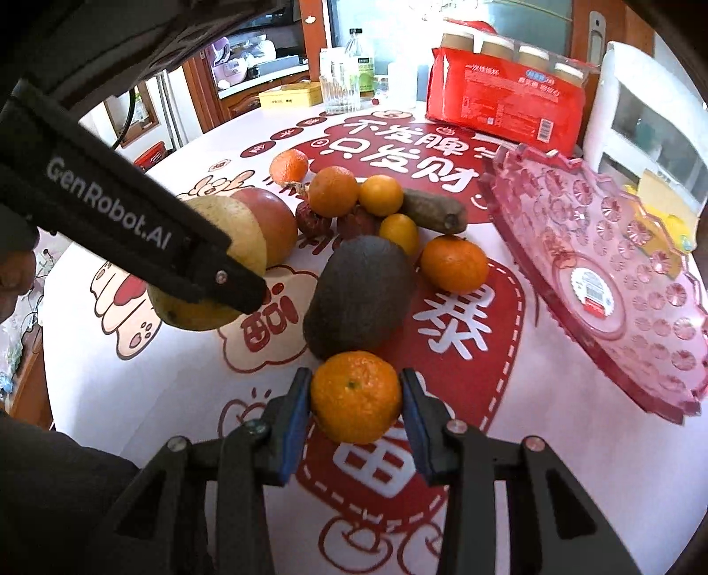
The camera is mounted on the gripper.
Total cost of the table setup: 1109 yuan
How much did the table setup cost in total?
1109 yuan

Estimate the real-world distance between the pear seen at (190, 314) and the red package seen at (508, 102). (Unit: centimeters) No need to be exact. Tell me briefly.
About 51 cm apart.

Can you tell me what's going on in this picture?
A black gripper holds a small orange citrus fruit over a table with a printed cloth, where assorted fruit, a clear plastic bowl and a red package are sitting.

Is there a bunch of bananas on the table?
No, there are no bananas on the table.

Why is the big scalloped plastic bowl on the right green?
It's actually pink.

